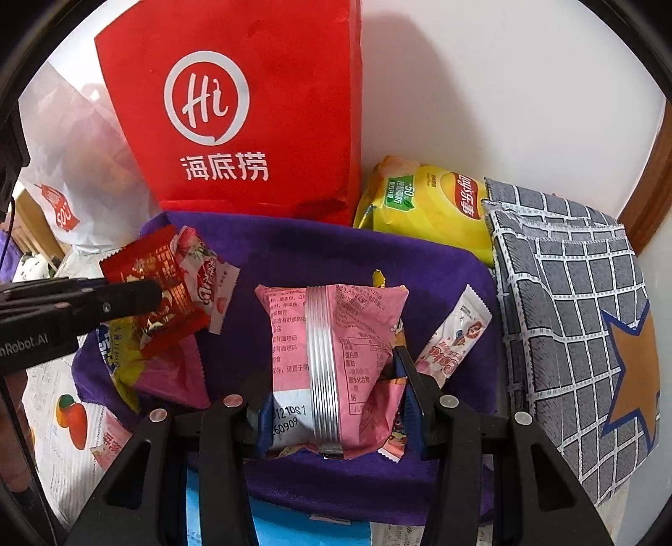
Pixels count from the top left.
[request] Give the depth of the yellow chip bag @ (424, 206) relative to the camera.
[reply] approx. 222 millimetres
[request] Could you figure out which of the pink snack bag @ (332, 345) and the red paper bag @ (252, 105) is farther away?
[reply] the red paper bag
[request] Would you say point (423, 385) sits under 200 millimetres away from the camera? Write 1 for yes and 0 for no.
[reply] 1
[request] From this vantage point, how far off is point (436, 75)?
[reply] approx. 188 millimetres
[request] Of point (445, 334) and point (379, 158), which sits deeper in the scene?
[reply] point (379, 158)
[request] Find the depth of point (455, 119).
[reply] approx. 225 millimetres
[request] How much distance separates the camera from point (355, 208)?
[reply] approx. 230 millimetres
